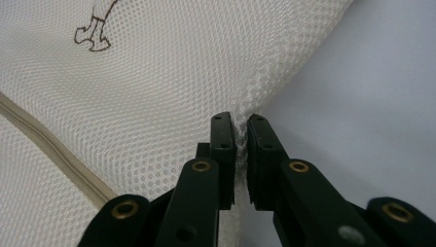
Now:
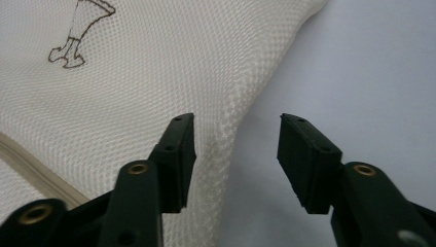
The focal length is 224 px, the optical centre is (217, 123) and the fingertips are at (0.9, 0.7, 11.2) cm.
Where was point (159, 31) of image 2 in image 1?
[185, 9]
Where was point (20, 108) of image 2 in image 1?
[50, 92]
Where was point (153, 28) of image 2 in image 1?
[179, 6]
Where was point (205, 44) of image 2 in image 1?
[235, 26]
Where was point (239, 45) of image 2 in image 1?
[272, 26]
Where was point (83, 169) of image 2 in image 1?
[106, 159]
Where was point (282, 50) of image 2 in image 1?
[322, 34]
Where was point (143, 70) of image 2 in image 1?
[168, 55]
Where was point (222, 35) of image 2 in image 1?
[255, 15]
